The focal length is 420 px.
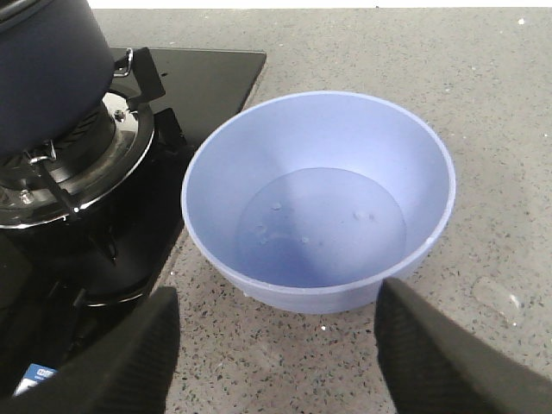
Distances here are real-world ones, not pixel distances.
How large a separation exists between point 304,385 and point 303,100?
0.578ft

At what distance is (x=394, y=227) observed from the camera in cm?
27.3

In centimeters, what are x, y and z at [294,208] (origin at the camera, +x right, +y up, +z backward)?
(1.1, -0.7, -29.6)

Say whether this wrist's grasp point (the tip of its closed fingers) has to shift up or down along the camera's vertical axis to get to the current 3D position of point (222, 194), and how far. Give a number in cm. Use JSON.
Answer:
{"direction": "up", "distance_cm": 3.4}

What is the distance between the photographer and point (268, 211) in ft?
0.962

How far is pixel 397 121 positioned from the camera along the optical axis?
26.3cm

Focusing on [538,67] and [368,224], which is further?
[538,67]

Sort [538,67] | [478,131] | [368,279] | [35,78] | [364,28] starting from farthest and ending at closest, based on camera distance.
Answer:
[364,28], [538,67], [478,131], [35,78], [368,279]

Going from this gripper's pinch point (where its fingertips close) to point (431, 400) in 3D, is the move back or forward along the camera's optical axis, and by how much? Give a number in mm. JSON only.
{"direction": "back", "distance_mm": 36}

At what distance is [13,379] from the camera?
0.252 meters

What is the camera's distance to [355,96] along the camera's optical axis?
0.275 m

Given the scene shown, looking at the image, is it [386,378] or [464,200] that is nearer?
[386,378]

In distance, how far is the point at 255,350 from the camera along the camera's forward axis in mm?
248

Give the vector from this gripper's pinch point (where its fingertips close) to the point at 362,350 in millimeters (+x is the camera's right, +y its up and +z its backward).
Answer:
(46, -54, -122)

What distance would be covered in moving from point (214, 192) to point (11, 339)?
0.158 meters

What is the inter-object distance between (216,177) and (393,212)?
0.119 m

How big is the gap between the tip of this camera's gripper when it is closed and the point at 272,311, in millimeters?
149

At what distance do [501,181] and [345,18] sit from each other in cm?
27.4

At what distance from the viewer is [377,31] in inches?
17.87

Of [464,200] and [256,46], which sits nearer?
[464,200]

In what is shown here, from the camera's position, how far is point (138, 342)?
8.4 centimetres

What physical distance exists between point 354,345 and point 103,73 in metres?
0.260

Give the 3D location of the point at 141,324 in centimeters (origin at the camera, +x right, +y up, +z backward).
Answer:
(-2.9, -2.7, -9.0)

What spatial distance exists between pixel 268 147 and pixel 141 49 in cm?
15.8

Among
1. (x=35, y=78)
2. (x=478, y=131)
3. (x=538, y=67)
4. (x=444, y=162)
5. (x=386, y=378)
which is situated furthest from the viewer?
(x=538, y=67)

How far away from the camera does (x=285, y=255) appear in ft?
0.901

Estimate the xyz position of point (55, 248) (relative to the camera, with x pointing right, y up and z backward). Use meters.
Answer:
(-0.164, -0.037, -0.313)
